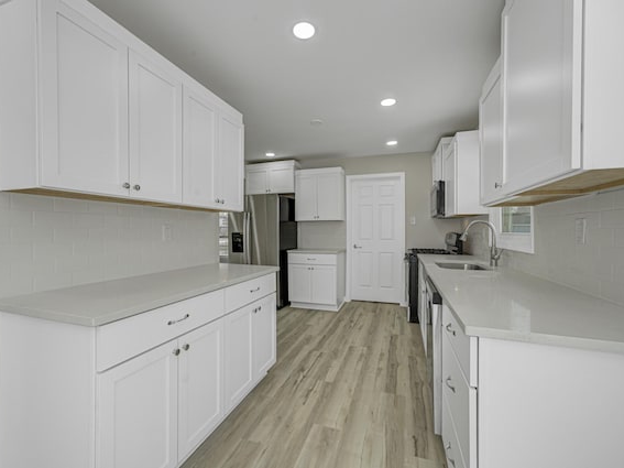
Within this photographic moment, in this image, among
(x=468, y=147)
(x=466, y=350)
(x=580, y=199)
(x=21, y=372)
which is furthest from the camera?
(x=468, y=147)

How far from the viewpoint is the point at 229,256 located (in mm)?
4320

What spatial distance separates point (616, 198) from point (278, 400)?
85.8 inches

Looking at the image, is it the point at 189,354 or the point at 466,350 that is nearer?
the point at 466,350

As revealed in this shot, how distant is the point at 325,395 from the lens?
2077 mm

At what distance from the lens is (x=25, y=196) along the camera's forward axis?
4.36 ft

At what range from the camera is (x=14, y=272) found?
4.17 ft

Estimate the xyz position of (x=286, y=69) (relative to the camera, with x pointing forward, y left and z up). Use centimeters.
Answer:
(216, 20, 127)

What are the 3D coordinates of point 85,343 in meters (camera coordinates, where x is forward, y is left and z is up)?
(1.00, 0.82, -0.39)

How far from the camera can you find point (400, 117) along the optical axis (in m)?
3.08

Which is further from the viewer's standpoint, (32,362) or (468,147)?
(468,147)

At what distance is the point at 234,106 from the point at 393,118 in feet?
5.60

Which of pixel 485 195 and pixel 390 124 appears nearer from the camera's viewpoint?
pixel 485 195

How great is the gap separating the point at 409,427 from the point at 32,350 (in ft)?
6.54

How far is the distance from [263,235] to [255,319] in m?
2.22

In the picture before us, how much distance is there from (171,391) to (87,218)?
1.06m

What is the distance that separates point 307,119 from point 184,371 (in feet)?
8.83

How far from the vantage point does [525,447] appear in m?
0.87

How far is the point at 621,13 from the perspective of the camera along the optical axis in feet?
2.41

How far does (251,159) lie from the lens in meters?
4.72

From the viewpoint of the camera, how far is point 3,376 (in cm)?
120

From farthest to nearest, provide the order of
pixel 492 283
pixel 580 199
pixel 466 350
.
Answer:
1. pixel 492 283
2. pixel 580 199
3. pixel 466 350

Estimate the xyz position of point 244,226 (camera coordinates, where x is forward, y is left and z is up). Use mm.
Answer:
(4220, 1016, 118)
